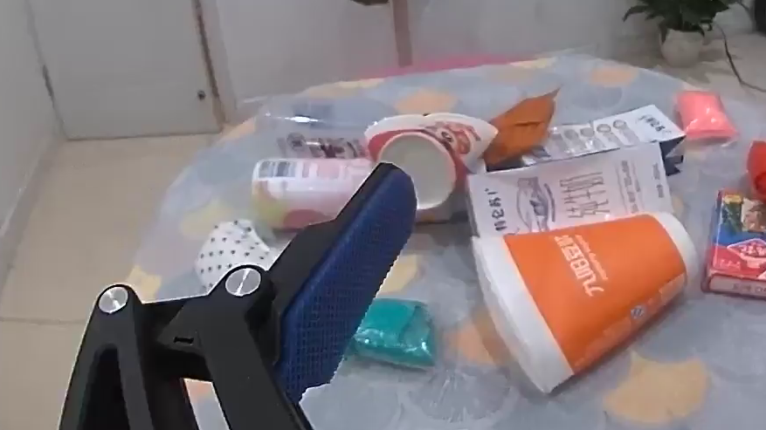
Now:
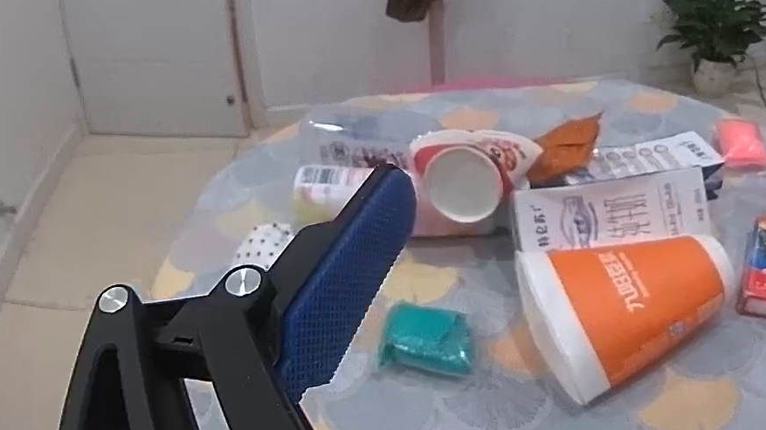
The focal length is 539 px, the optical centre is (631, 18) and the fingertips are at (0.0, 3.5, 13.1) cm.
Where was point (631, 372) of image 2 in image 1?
[595, 358]
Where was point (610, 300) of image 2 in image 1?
[569, 285]
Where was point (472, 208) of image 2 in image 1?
[427, 195]
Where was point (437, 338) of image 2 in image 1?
[397, 329]
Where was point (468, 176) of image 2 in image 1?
[419, 162]
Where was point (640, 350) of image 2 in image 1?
[602, 335]
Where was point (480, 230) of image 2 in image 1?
[438, 217]
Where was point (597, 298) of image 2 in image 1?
[556, 283]
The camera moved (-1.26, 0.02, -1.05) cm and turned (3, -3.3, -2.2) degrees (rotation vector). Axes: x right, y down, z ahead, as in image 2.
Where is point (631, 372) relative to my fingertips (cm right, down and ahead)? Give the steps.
In image 1: (595, 358)
Lens distortion: too large to triangulate
Estimated depth ≈ 24.0 cm
Right of the camera ≈ 0.0 cm
Down from the camera ≈ 18.8 cm
Offset = (right, down, depth) − fingertips = (0.0, 18.8, 24.0) − (0.0, 3.5, 13.1) = (0.0, 15.3, 10.9) cm
If I closed now, would that point be between the fingertips? no
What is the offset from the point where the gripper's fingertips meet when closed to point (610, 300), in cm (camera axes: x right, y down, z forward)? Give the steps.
In image 1: (569, 285)
Lens distortion: too large to triangulate
Estimated depth ≈ 25.9 cm
Right of the camera ≈ -1.1 cm
Down from the camera ≈ 15.1 cm
Offset = (right, down, depth) − fingertips = (-1.1, 15.1, 25.9) − (0.0, 3.5, 13.1) = (-1.1, 11.6, 12.8) cm
If I closed now, would that point be between the fingertips? no
